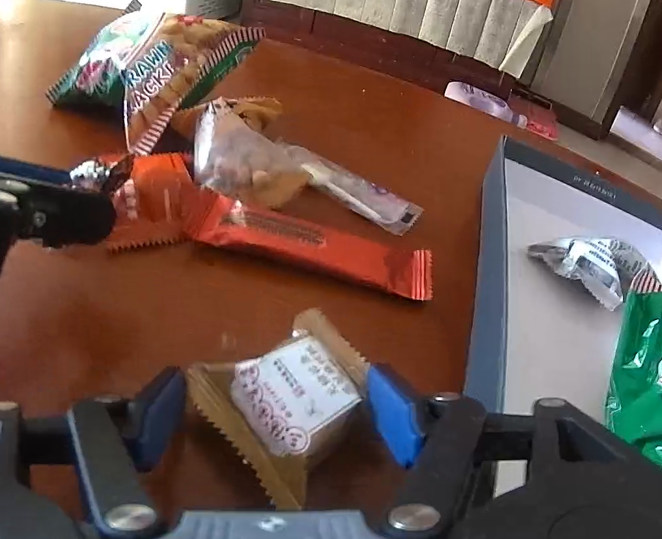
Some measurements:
Operator: Is the separation between point (140, 254) and the camera under 110 mm?
Options: Yes | No
Robot: No
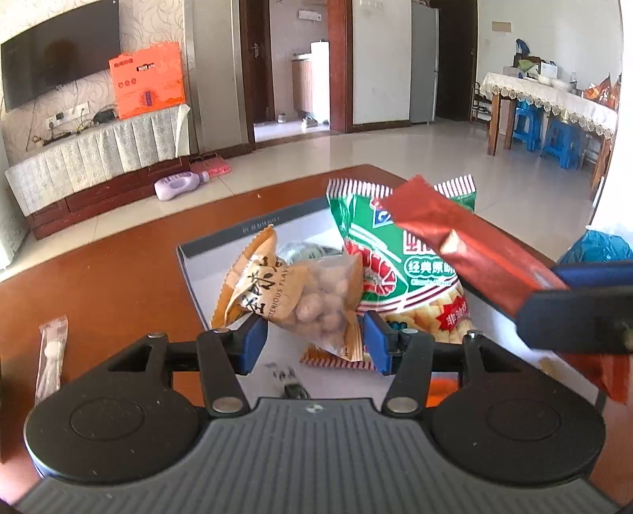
Operator: Is the separation between point (321, 325) and the camera under 300 mm?
Options: No | Yes
Robot: Yes
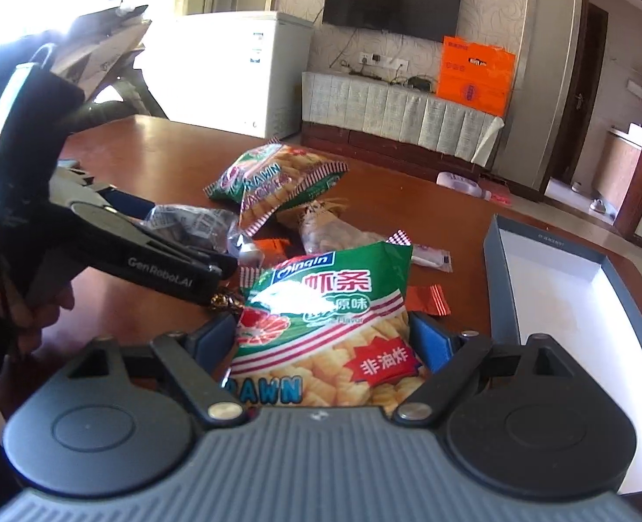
Operator: Is the separation between point (523, 55) and the camera under 2500 mm?
Options: No | Yes
Robot: Yes
